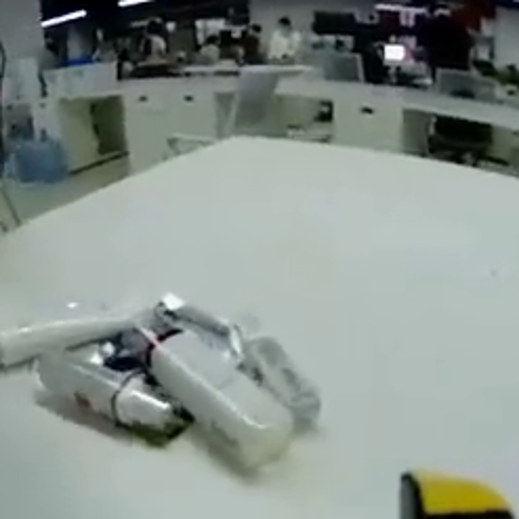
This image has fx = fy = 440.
> What would you say the width of the bottle at 230,406 is? [cm] Just the number.
4.4
